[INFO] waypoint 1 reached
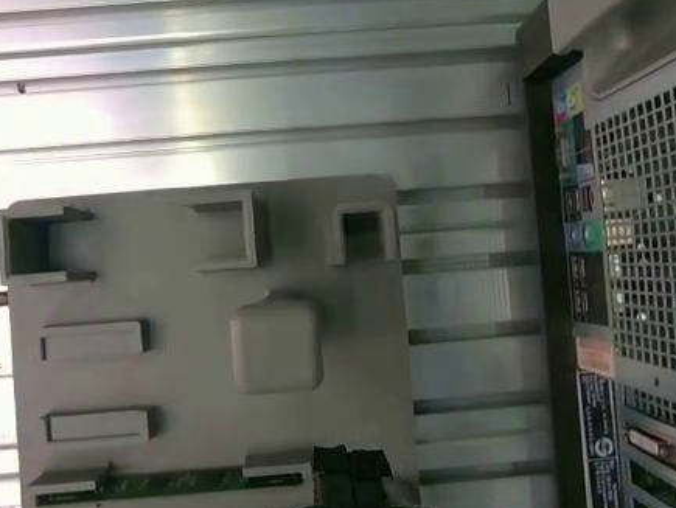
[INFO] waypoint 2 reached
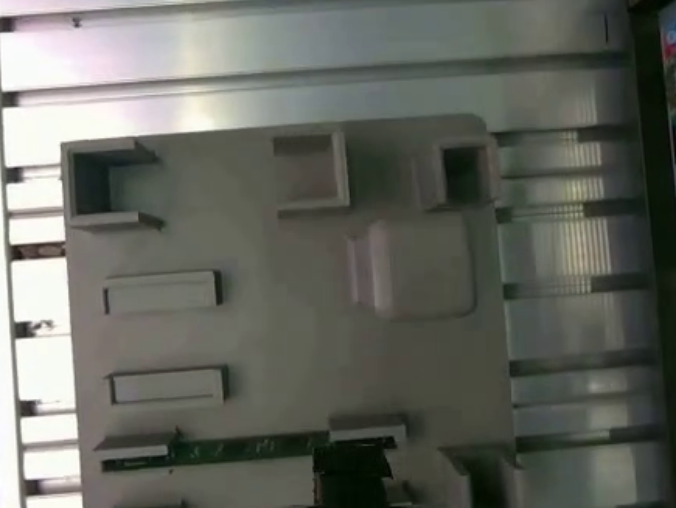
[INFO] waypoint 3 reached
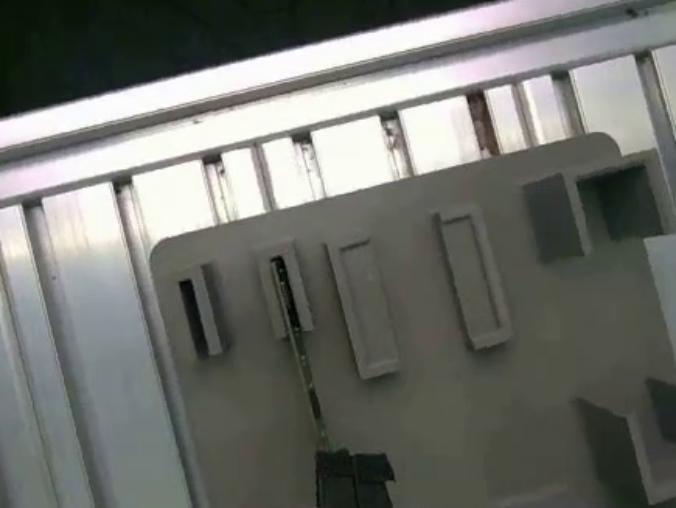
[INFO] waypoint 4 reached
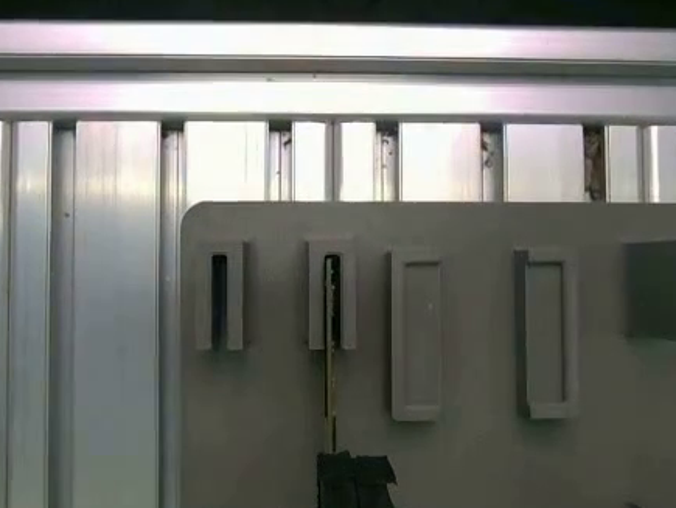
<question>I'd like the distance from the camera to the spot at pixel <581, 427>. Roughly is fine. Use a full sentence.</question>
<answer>The spot at pixel <581, 427> lies at roughly 23 centimetres from the camera.</answer>
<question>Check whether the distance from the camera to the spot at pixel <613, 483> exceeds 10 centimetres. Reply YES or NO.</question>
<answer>YES.</answer>
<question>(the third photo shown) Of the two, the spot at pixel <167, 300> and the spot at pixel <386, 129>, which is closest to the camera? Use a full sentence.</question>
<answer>Between the spot at pixel <386, 129> and the spot at pixel <167, 300>, the nearer to the camera turns out to be the spot at pixel <167, 300>.</answer>
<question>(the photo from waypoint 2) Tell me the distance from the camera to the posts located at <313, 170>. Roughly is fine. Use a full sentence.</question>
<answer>The distance from the camera to the posts located at <313, 170> is 31 centimetres.</answer>
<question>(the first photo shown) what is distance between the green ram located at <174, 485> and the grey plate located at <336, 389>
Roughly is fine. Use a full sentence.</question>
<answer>The green ram located at <174, 485> and the grey plate located at <336, 389> are 10 centimetres apart.</answer>
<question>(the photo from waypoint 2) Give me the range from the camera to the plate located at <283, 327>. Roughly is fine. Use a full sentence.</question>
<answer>Seen from the camera, the plate located at <283, 327> lies at a depth of 31 centimetres.</answer>
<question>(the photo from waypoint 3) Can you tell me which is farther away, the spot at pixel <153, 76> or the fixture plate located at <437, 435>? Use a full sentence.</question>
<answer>From the camera's viewpoint, the farther of the spot at pixel <153, 76> and the fixture plate located at <437, 435> is the spot at pixel <153, 76>.</answer>
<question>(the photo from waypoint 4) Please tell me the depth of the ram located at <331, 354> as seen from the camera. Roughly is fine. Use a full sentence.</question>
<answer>Along the camera's viewing axis, the ram located at <331, 354> is 20 centimetres out.</answer>
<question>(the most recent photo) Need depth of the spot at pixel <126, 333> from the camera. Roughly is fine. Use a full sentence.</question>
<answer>In camera coordinates, the spot at pixel <126, 333> has a depth of 22 centimetres.</answer>
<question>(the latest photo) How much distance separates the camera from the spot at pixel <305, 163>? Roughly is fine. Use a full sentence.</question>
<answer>The distance between the lens and the spot at pixel <305, 163> is 23 centimetres.</answer>
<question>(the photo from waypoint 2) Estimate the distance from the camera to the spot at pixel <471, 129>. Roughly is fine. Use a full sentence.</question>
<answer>Along the camera's viewing axis, the spot at pixel <471, 129> is 32 centimetres out.</answer>
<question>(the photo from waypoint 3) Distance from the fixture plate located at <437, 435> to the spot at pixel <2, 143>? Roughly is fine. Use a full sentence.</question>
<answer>The distance of the spot at pixel <2, 143> from the fixture plate located at <437, 435> is about 22 centimetres.</answer>
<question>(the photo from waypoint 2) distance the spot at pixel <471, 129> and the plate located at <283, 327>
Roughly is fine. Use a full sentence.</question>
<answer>The spot at pixel <471, 129> and the plate located at <283, 327> are 14 centimetres apart.</answer>
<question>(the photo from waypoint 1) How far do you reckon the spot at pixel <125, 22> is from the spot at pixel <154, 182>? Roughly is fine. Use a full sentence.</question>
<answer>distance from the spot at pixel <125, 22> to the spot at pixel <154, 182> is roughly 9 centimetres</answer>
